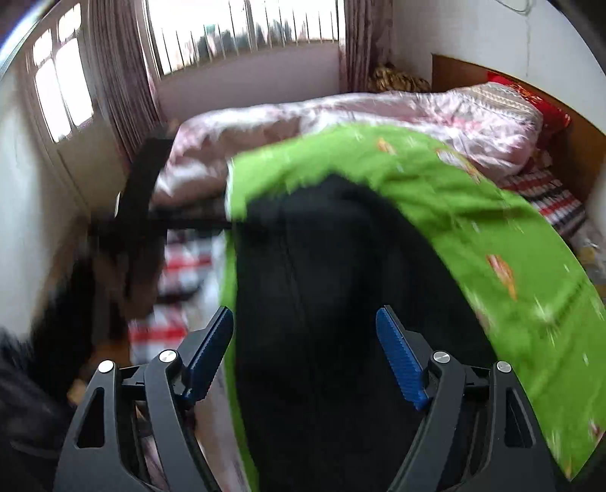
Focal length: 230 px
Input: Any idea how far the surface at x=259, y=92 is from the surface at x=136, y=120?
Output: Close to 99.4 centimeters.
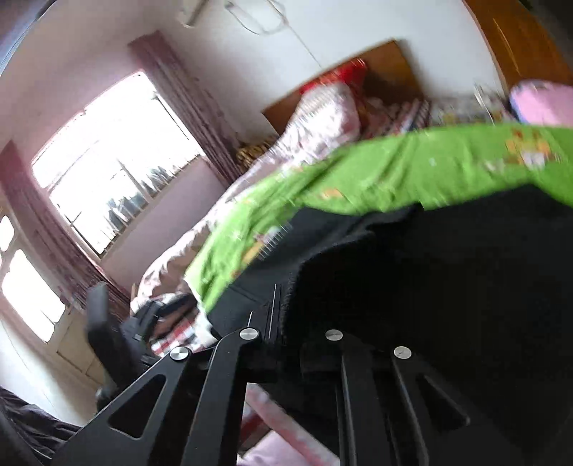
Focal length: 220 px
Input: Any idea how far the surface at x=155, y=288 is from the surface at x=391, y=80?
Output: Close to 180.3 centimeters.
